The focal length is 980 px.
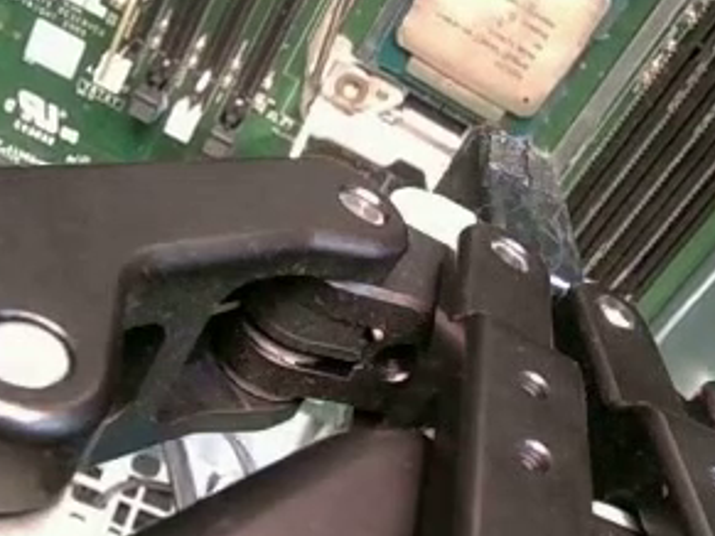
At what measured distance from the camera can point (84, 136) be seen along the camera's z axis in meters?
0.28

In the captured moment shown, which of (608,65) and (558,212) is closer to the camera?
(558,212)

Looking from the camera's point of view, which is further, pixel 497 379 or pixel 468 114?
pixel 468 114

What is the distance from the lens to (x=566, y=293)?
0.14 m

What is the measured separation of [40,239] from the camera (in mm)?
85

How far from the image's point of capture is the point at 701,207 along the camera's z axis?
0.27 metres

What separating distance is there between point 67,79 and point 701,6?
168 millimetres

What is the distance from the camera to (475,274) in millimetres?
119

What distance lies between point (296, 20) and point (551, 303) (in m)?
0.15

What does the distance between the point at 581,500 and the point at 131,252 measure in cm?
4.6

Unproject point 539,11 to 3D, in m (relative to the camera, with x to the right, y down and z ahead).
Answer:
(0.045, -0.063, 0.245)

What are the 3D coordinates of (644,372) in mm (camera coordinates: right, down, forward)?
(36, 13, 119)

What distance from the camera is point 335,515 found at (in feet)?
0.26

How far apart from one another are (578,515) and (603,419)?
3.0cm

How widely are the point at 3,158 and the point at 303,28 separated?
100mm

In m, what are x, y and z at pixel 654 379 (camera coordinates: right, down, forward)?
(0.037, 0.014, 0.119)

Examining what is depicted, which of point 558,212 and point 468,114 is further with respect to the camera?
point 468,114

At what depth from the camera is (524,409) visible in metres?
0.09

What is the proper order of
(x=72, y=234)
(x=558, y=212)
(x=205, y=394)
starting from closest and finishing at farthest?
(x=72, y=234)
(x=205, y=394)
(x=558, y=212)

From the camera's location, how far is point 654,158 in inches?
10.53

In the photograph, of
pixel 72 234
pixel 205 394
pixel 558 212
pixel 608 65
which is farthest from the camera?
pixel 608 65

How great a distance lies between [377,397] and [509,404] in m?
0.03

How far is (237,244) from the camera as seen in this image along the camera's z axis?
0.10 m
